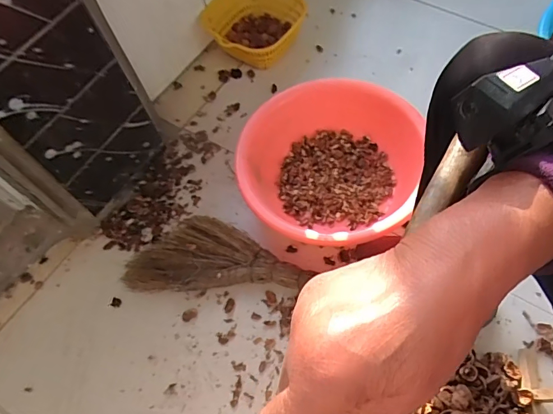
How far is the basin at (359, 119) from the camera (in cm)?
81.1
